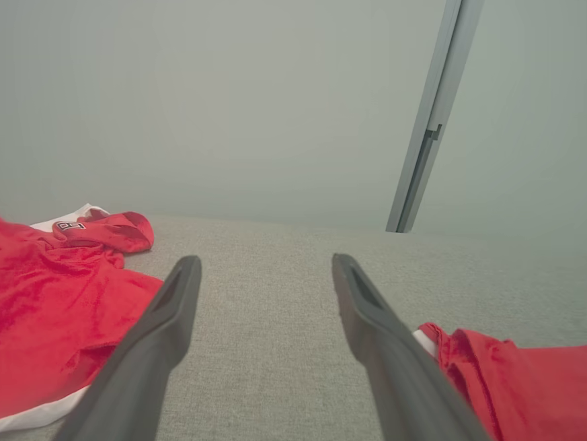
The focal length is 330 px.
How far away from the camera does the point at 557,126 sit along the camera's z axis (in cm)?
75.4

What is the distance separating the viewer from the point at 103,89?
2.107 ft

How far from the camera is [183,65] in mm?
644

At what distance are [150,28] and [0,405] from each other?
25.64 inches

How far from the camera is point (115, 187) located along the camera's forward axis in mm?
716

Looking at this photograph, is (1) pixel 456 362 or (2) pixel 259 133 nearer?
(1) pixel 456 362

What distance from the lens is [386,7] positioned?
0.645 metres

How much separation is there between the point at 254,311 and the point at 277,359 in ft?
0.188

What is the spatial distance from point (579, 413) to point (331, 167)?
60.7cm

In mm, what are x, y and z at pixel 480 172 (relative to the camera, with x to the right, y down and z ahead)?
(431, -109, 790)

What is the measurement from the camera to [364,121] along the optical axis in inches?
28.26

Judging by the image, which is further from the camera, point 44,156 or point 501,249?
point 44,156

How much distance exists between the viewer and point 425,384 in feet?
0.205

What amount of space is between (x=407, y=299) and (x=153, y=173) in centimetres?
59.7

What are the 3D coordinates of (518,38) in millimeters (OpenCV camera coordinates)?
(452, -366, 690)

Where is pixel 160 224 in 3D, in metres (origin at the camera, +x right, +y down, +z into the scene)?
(-0.184, 0.006, 0.444)

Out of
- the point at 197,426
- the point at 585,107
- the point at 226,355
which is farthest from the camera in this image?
the point at 585,107

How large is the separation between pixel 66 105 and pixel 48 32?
130 millimetres

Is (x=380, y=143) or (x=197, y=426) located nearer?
(x=197, y=426)

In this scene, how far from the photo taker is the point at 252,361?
0.241 metres

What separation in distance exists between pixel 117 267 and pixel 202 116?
44.6cm

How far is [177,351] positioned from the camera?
7.4 cm

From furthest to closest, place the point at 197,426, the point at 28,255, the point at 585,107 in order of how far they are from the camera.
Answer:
the point at 585,107 → the point at 28,255 → the point at 197,426
